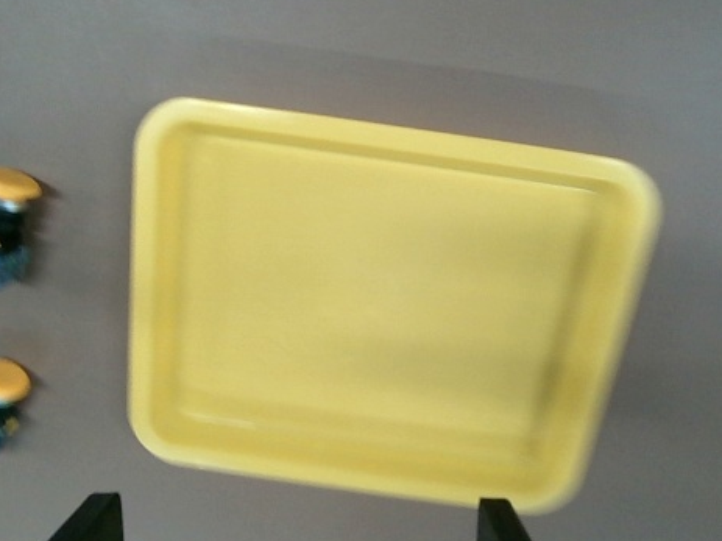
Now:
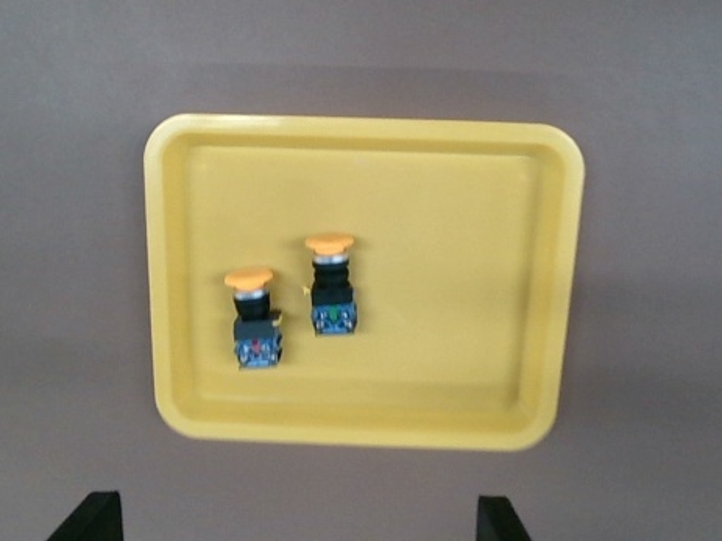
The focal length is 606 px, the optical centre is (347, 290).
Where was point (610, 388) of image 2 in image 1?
[640, 455]
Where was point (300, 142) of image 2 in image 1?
[323, 144]
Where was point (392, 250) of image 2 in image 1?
[416, 278]
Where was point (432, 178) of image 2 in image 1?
[473, 202]
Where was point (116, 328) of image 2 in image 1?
[90, 330]
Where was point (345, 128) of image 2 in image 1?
[379, 135]
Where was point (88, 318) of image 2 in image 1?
[59, 316]
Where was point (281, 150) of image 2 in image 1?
[299, 149]
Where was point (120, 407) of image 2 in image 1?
[90, 416]
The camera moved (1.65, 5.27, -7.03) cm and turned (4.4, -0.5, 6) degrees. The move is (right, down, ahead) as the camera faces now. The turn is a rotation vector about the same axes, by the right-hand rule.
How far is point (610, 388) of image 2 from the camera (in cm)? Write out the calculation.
Same point in image 1: (640, 455)
Lens distortion: small
With the camera's turn undone = (640, 455) rotated by (-4.4, 0.5, -6) degrees = (672, 474)
Shift in y = 474 - 388 = 86 px
Pixels from centre = 474 - 290 = 184 px
Depth = (focal length · move down - pixels from centre · move ahead) / shift = (606 · 5.27 - 184 · (-7.03)) / 86 = (3193.62 - (-1293.52)) / 86 = 4487.14 / 86 = 52.2 cm
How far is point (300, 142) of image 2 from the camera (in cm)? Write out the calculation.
Same point in image 1: (323, 144)
Lens distortion: small
With the camera's turn undone = (323, 144) rotated by (-4.4, 0.5, -6) degrees = (316, 195)
Shift in y = 195 - 142 = 53 px
Pixels from centre = 195 - 290 = -95 px
Depth = (focal length · move down - pixels from centre · move ahead) / shift = (606 · 5.27 - (-95) · (-7.03)) / 53 = (3193.62 - 667.85) / 53 = 2525.77 / 53 = 47.7 cm
